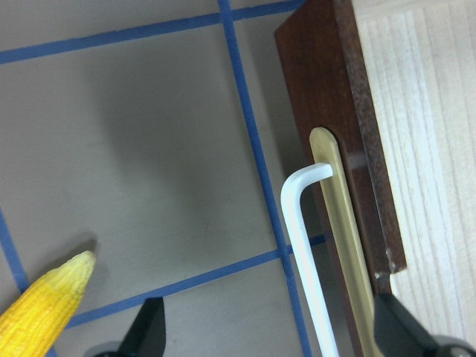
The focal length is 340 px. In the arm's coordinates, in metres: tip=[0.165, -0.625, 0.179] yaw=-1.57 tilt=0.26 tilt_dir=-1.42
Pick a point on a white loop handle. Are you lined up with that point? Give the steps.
White loop handle: pixel (309, 175)
Where the gripper would land: (205, 225)
Error right in the picture ≈ 0.041 m
Error up in the picture ≈ 0.057 m
Picture right, in the arm's axes = (cos(yaw), sin(yaw)) = (cos(-1.57), sin(-1.57)) = (0.001, -1.000)
Picture up, in the arm's axes = (-sin(yaw), cos(yaw)) = (1.000, 0.001)
Move = error right × picture right + error up × picture up = 0.041 × (0.001, -1.000) + 0.057 × (1.000, 0.001) = (0.057, -0.041) m
Goal = tip + move = (0.165, -0.625) + (0.057, -0.041) = (0.222, -0.666) m
Length of the move = √(0.057² + (-0.041)²) = 0.070 m
Lined up (within 0.02 m)? 0.070 ≥ 0.02, so no
